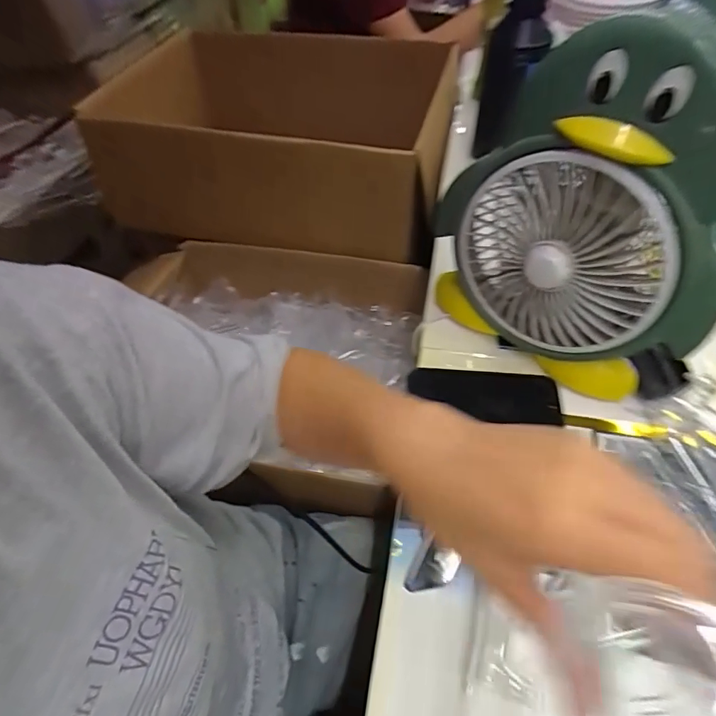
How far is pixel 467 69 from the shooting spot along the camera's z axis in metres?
1.048

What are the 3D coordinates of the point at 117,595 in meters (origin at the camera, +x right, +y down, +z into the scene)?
(-0.129, 0.127, 0.244)

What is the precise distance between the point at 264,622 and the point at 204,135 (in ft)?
2.354

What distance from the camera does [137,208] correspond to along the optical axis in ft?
3.120

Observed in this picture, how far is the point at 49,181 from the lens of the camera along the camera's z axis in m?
1.203

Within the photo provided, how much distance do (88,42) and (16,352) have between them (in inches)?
62.88

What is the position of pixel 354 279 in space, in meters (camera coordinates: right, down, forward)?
(-0.007, -0.139, 0.814)

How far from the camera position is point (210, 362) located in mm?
310

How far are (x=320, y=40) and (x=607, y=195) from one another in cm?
85.1

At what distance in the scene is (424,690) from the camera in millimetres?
346

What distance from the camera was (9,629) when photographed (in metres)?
0.208

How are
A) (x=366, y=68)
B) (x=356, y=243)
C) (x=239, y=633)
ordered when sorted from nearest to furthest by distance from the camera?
(x=239, y=633)
(x=356, y=243)
(x=366, y=68)

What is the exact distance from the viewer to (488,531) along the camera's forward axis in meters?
0.187

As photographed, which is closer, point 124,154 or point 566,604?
point 566,604

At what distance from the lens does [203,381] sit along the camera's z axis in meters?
0.305

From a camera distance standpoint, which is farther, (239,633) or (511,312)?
(511,312)

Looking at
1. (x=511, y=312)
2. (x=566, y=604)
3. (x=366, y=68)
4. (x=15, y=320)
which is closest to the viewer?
(x=566, y=604)

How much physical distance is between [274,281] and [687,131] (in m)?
0.684

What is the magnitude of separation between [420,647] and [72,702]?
0.241 metres

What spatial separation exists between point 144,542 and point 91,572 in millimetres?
27

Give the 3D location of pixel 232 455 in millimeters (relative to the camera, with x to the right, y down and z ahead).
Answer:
(-92, 71, 334)

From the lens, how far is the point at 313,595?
48.4 cm

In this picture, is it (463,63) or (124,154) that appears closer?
(124,154)
